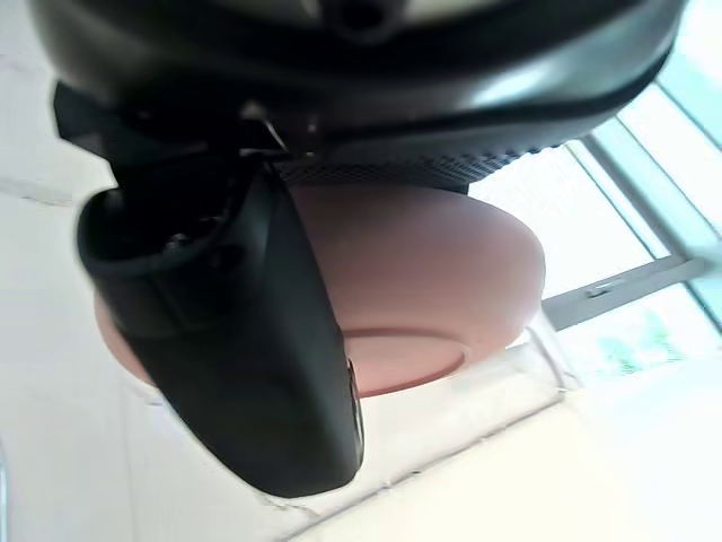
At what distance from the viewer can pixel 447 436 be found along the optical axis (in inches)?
25.63

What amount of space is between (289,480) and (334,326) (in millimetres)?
39

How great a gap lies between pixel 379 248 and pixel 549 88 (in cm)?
4.3

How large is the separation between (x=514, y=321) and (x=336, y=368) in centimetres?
5.1

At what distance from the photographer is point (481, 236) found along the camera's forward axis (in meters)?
0.082

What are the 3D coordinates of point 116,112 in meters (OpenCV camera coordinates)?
(-0.036, -0.024, 0.049)

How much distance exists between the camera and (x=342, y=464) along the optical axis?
0.083 metres

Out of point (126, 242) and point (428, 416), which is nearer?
point (126, 242)

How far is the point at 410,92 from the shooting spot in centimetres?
4.7

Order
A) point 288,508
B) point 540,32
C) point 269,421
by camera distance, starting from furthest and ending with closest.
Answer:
point 288,508 → point 269,421 → point 540,32

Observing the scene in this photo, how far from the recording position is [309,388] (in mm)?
65

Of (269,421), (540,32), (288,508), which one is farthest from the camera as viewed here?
(288,508)

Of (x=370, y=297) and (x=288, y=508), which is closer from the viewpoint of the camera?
(x=370, y=297)

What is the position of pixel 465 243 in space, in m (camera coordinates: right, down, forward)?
(0.024, -0.008, 0.081)

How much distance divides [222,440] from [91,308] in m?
0.738

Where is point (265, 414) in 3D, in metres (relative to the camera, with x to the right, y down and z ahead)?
(-0.019, 0.027, 0.065)

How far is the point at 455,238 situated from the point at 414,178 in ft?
0.057

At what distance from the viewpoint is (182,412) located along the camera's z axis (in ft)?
0.206

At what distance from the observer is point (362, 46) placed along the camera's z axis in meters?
0.043

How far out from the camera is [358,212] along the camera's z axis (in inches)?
3.01

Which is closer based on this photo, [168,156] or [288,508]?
[168,156]

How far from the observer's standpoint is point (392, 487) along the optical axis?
1.926 ft

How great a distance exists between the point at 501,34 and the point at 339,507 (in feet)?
2.189
